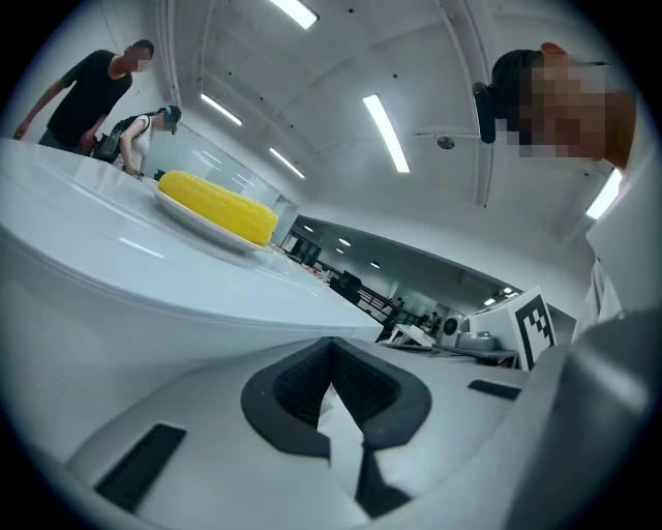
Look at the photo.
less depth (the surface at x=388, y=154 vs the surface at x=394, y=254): the surface at x=388, y=154
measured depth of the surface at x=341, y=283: 1.97 meters
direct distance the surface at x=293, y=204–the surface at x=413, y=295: 5.03 meters
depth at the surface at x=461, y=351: 0.10 meters
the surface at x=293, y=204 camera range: 5.35 meters
